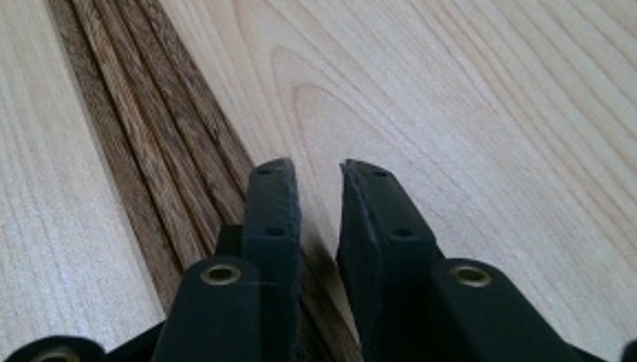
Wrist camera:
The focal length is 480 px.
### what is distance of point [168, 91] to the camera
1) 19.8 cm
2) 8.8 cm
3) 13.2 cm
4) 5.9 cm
3) 13.2 cm

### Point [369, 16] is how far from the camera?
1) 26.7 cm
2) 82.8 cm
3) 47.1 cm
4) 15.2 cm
4) 15.2 cm

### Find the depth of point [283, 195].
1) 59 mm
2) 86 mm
2) 86 mm

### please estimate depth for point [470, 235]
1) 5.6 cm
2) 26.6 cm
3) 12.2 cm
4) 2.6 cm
3) 12.2 cm

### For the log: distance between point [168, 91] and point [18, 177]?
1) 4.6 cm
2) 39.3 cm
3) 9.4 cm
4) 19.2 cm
1) 4.6 cm

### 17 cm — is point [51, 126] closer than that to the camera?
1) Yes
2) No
1) Yes

